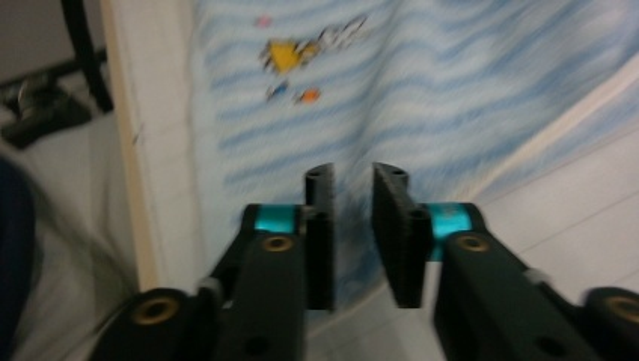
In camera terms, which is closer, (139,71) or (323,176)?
(323,176)

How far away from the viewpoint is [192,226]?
0.136 metres

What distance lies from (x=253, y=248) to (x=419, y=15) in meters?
0.160

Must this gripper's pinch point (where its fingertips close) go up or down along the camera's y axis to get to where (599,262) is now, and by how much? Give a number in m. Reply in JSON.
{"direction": "down", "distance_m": 0.019}

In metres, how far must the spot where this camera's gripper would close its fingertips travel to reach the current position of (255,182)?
0.049

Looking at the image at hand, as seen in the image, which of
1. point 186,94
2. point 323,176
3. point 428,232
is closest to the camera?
point 428,232

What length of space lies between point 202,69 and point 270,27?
4.6 cm

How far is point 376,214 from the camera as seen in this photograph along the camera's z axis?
95 millimetres

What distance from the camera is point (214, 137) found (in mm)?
155

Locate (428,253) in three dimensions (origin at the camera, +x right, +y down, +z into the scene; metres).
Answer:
(0.025, 0.017, 0.075)

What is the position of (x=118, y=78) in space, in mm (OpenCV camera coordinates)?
(-113, -58, 184)

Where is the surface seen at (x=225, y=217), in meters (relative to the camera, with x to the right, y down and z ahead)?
(-0.038, 0.015, 0.132)

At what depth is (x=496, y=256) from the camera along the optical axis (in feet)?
0.206

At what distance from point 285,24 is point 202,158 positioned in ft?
0.305

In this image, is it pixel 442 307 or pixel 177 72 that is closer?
pixel 442 307

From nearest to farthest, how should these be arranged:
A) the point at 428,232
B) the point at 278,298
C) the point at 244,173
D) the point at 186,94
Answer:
the point at 278,298, the point at 428,232, the point at 244,173, the point at 186,94

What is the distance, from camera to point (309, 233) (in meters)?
0.077

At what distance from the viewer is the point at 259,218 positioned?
8.1 centimetres

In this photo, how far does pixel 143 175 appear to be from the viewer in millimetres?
150

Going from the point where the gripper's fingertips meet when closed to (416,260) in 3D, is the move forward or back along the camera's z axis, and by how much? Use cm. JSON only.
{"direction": "back", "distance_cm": 3.7}

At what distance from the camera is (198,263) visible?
0.125 meters

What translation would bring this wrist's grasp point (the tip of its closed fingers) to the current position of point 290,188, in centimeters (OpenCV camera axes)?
(-2.1, -0.5, 2.4)

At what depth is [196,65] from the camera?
178 millimetres

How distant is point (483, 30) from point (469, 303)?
6.29 inches

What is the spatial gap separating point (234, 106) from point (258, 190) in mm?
51

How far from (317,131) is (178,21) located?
0.123m

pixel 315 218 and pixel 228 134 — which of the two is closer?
pixel 315 218
